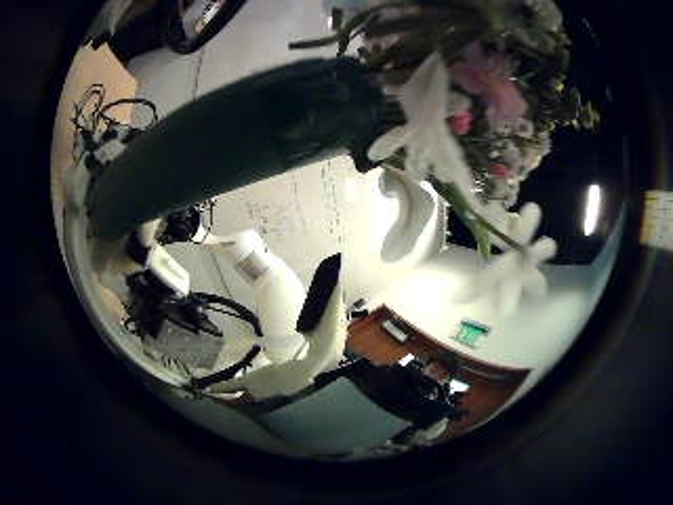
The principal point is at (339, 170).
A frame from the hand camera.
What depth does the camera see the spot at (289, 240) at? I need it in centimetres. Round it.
About 103 cm.
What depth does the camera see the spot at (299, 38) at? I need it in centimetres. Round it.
About 106 cm.
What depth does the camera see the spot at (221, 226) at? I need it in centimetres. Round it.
About 83 cm.
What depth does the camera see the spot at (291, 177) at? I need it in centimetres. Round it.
About 106 cm.
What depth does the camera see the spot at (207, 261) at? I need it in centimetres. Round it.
About 76 cm.
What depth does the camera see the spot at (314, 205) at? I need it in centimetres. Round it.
About 113 cm.
